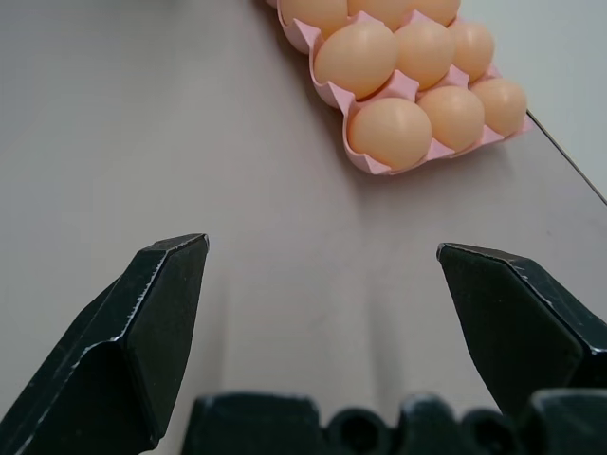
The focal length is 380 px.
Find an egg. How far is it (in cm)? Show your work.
Position in the image: (391, 130)
Edge pixels: (357, 114), (428, 147)
Size in pixels = √((428 - 357)² + (147 - 114)²) = 78 px
Physical size ≈ 4.0 cm
Depth = focal length · physical size / size in pixels = 380 · 4.0 / 78 = 19.5 cm
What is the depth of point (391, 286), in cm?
18.6
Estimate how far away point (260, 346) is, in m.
0.153
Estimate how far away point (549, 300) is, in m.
0.065
